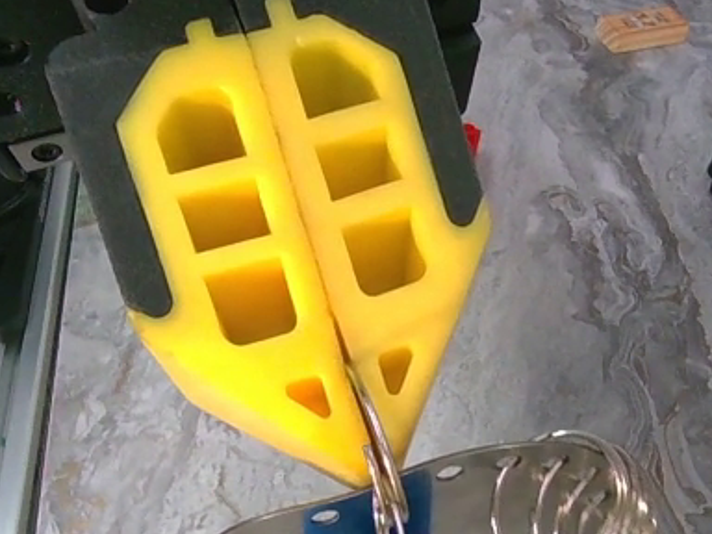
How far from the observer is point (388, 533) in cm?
9.8

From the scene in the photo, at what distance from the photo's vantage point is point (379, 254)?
0.106 metres

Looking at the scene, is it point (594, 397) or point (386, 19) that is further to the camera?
point (594, 397)

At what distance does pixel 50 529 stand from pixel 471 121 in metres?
0.332

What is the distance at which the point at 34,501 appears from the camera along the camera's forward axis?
305mm

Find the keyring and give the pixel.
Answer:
(386, 495)

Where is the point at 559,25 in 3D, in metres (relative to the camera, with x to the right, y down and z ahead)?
(0.154, -0.182, 0.550)

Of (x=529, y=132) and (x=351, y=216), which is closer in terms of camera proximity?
(x=351, y=216)

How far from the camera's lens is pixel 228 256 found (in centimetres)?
9.7

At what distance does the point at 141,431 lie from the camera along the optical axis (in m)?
0.320

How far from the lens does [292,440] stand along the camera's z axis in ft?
0.318

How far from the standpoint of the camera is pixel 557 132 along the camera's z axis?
1.512 ft

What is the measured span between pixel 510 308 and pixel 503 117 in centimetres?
16.0

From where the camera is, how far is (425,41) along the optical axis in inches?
4.11

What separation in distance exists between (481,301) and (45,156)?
0.846 feet

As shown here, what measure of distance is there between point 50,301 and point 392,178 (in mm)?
312

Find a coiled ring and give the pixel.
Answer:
[570, 507]

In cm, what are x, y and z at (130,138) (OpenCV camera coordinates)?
(-2.9, -1.7, 9.7)

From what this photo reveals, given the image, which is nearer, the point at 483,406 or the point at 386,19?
the point at 386,19
